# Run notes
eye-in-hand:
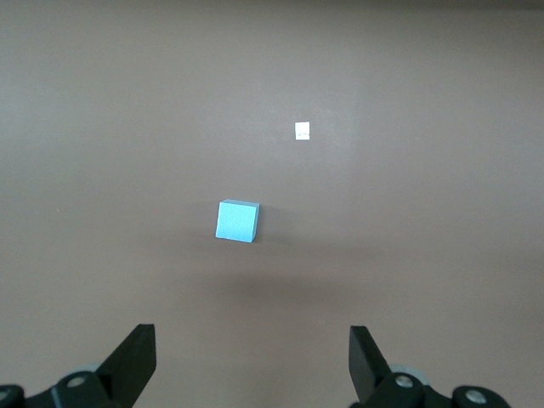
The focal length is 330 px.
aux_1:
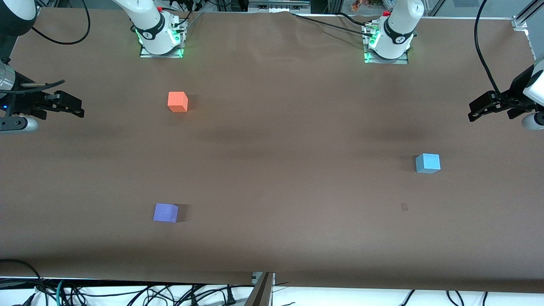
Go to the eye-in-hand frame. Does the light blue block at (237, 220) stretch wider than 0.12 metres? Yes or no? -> no
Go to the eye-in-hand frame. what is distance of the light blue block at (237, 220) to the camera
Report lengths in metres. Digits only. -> 0.536
